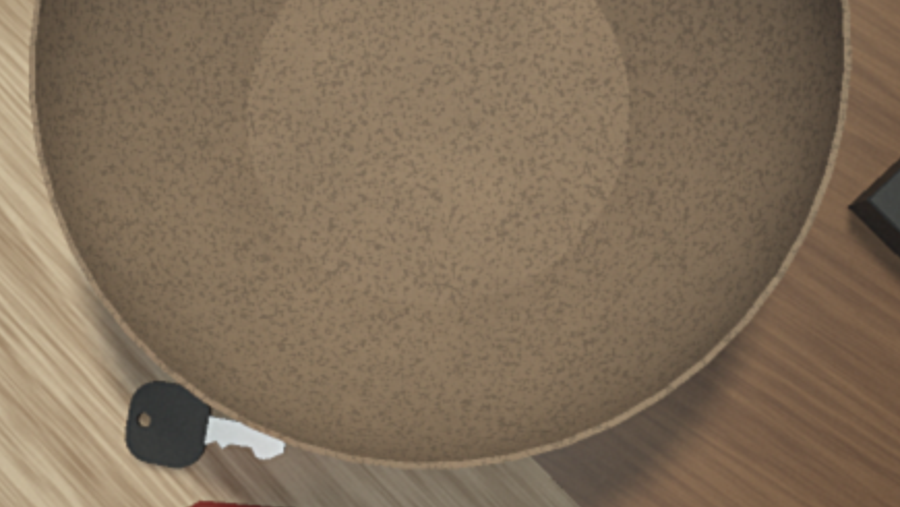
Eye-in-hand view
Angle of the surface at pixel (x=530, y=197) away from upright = 90 degrees
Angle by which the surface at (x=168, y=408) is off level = 0 degrees
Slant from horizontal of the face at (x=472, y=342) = 45 degrees
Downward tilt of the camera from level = 85 degrees
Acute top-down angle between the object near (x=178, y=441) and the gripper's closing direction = 12 degrees
